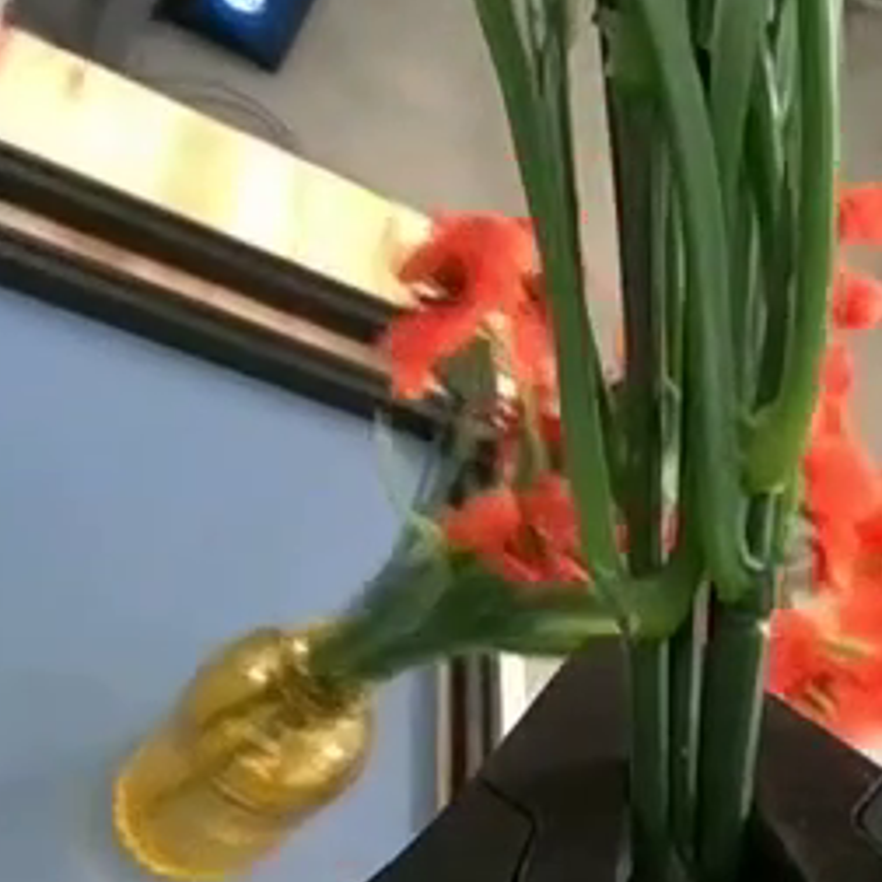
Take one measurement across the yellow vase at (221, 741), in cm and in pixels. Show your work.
True size ≈ 5.6 cm
Endpoints: (182, 696), (295, 825)
Size in the image = √((295 - 182)² + (825 - 696)²) = 171 px
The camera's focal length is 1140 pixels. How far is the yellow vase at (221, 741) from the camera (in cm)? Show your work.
Depth = focal length · true size / size in the image = 1140 · 5.6 / 171 = 37.3 cm
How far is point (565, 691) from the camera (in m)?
0.09
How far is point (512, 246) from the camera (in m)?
0.19
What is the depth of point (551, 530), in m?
0.21
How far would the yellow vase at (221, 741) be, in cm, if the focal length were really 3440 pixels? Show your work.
Depth = focal length · true size / size in the image = 3440 · 5.6 / 171 = 112.7 cm
